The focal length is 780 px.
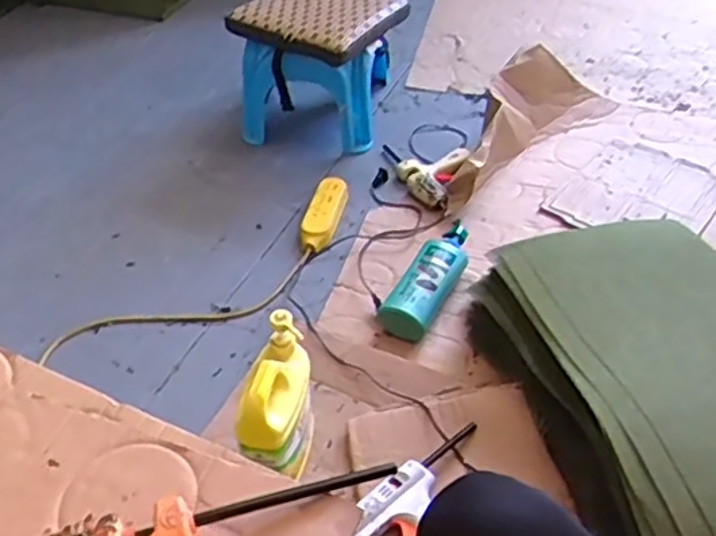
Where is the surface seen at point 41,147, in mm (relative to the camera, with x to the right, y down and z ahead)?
(-661, -252, 1644)

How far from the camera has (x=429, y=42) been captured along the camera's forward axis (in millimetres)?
1966

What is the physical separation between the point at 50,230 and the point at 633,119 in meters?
1.244

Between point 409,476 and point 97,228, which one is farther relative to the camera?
point 97,228

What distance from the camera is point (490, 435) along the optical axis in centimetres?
108.7

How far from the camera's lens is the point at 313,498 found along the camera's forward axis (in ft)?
2.183

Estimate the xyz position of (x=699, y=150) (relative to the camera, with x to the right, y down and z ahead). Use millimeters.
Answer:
(723, -250, 1643)

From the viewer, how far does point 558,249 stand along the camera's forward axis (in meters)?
1.162

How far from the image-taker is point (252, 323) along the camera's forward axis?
1286 millimetres

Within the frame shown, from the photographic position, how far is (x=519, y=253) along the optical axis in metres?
1.194

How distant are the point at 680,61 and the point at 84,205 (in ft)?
4.736

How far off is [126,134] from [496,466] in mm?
1038

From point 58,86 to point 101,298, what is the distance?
68.3 centimetres

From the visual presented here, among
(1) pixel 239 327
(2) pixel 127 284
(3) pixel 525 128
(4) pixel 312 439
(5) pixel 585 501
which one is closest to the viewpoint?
(5) pixel 585 501

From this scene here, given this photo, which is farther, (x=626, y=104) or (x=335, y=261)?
(x=626, y=104)

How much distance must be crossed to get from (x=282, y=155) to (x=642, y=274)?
2.654 feet

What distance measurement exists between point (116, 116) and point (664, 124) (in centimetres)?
120.0

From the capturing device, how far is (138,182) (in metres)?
1.510

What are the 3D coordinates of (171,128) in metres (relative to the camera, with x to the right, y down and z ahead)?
(-0.386, -0.289, 1.628)

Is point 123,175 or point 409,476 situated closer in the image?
point 409,476

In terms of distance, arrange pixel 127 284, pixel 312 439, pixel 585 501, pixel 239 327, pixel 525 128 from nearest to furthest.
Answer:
pixel 585 501, pixel 312 439, pixel 239 327, pixel 127 284, pixel 525 128

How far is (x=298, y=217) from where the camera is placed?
59.32 inches

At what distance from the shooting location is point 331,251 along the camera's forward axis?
1.420m
